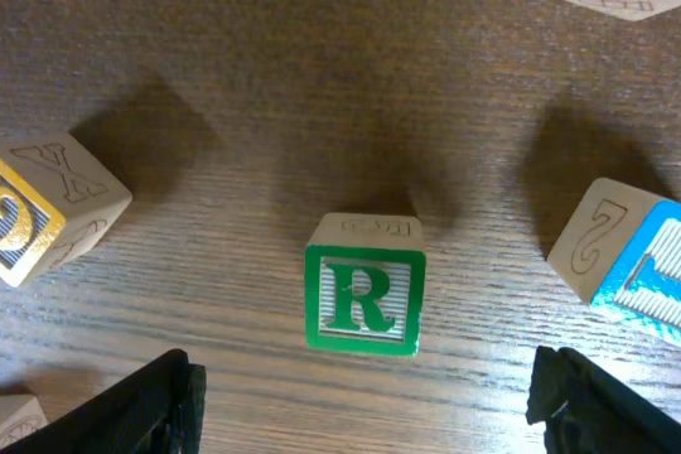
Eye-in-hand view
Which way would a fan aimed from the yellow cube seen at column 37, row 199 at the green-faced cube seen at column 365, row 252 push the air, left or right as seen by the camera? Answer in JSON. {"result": "right"}
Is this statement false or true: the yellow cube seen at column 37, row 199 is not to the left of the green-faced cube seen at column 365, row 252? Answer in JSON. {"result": "false"}
